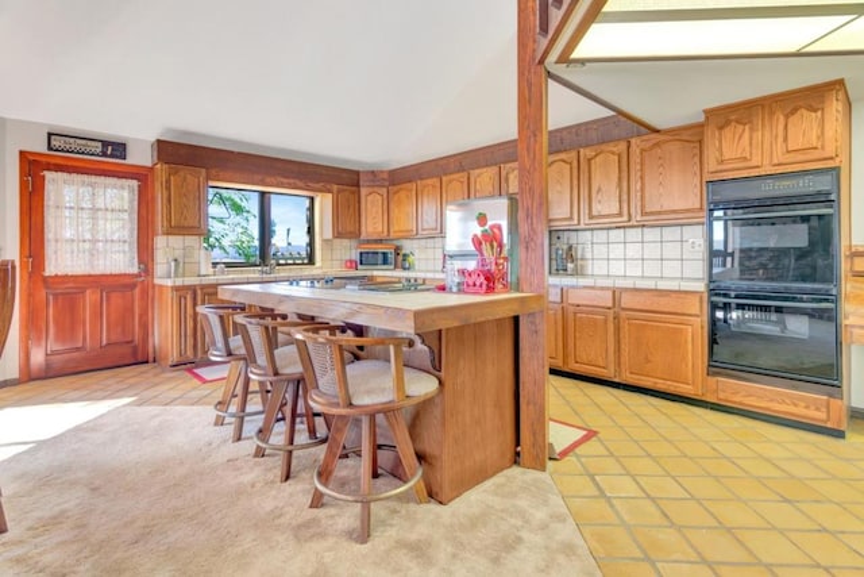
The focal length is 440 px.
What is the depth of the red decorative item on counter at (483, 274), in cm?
218.6
